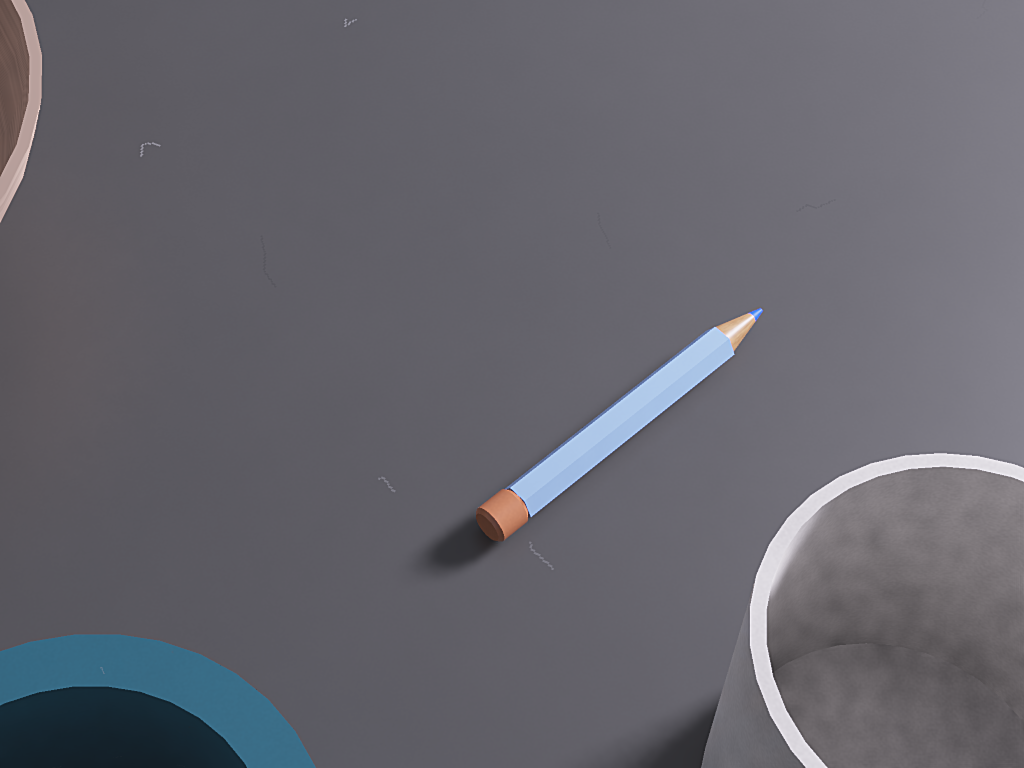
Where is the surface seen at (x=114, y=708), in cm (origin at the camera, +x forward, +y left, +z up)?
(34.6, 7.9, -6.5)

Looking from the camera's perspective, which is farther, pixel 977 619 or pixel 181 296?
pixel 181 296

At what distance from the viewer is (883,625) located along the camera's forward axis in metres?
0.39

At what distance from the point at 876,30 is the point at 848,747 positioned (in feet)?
0.76

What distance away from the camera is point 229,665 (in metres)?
0.39

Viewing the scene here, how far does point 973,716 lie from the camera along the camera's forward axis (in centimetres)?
38.6

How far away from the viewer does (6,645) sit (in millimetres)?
394

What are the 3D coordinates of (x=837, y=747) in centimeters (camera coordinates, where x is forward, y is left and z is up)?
(38.1, -7.2, -8.0)

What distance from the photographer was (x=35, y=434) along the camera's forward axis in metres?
0.43

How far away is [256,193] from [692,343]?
0.418ft

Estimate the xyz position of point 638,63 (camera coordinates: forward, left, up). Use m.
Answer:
(0.504, -0.037, 0.093)

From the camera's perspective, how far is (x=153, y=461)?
42.3cm

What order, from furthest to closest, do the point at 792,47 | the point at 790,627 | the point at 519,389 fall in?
the point at 792,47, the point at 519,389, the point at 790,627

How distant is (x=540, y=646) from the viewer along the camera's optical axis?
39.7cm

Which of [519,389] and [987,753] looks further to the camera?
[519,389]

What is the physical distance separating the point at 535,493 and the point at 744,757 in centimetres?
10.3

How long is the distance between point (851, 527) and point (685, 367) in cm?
9.5

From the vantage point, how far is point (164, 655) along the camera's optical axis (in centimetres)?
34.1

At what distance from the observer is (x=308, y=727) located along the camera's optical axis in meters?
0.39

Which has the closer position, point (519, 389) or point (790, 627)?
point (790, 627)

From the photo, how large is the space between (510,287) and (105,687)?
166mm

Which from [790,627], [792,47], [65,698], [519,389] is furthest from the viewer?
[792,47]
